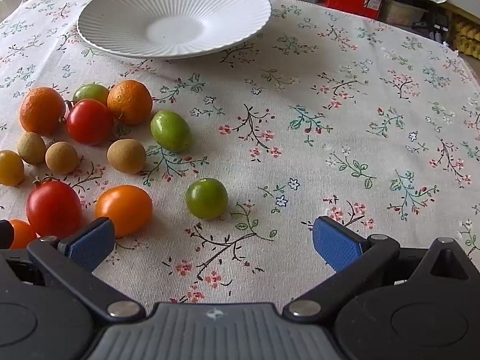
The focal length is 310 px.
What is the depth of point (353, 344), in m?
0.040
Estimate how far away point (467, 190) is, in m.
0.208
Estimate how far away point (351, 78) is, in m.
0.299
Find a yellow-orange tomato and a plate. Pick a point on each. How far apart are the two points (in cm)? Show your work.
Yellow-orange tomato: at (125, 205), depth ≈ 17.4 cm
Plate: at (166, 15), depth ≈ 34.4 cm
Offset across the image ≈ 19.4 cm
Depth offset = 34.4 - 17.4 = 17.0 cm
Distance = sqrt(offset across the image^2 + depth offset^2) = sqrt(19.4^2 + 17.0^2) = 25.8 cm
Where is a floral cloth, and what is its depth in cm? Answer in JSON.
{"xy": [352, 119], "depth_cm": 26.0}
